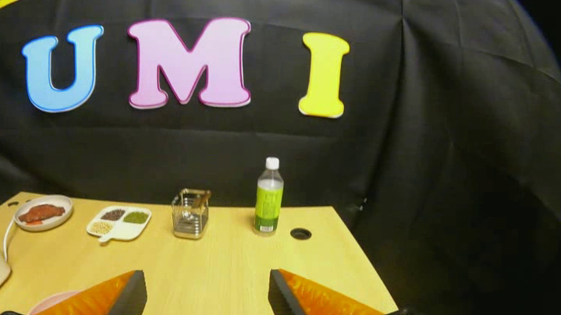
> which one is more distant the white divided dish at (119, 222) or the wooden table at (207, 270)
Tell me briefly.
The more distant is the white divided dish.
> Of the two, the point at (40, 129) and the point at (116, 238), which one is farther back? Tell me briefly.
The point at (40, 129).
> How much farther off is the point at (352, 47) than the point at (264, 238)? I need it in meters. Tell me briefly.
Estimated 0.189 m.
